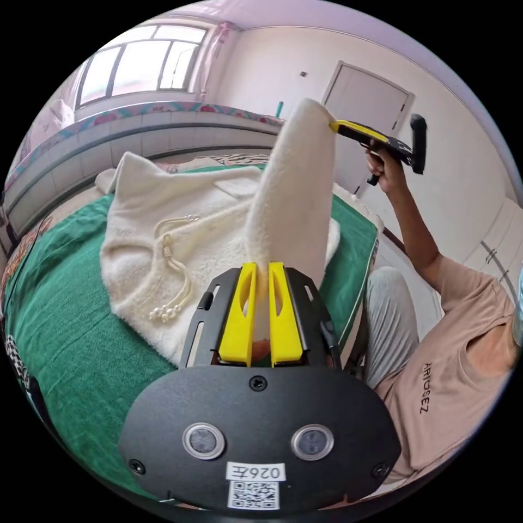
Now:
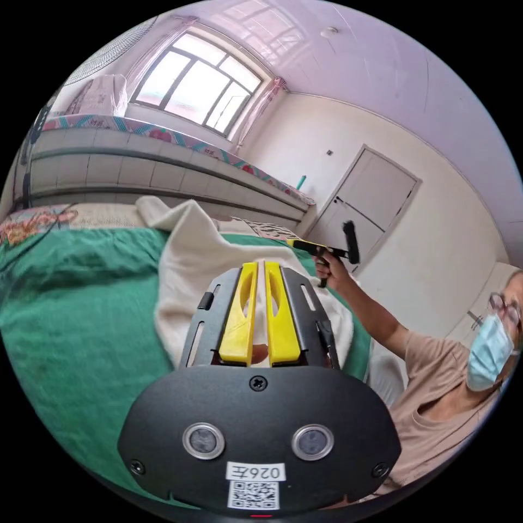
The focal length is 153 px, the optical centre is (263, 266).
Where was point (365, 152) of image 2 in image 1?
[344, 69]
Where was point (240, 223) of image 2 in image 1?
[203, 159]
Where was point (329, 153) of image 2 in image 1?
[303, 74]
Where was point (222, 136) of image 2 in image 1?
[182, 91]
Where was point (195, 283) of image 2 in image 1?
[138, 219]
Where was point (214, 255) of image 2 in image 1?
[156, 190]
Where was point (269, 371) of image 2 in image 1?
on the gripper
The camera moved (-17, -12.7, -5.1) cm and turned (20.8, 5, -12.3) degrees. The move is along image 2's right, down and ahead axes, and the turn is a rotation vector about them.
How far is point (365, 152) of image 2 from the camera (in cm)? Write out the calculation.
In image 1: (344, 69)
Lens distortion: too large to triangulate
Depth ≈ 184.4 cm
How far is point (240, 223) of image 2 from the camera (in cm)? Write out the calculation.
In image 1: (203, 159)
Lens distortion: too large to triangulate
Depth ≈ 94.3 cm
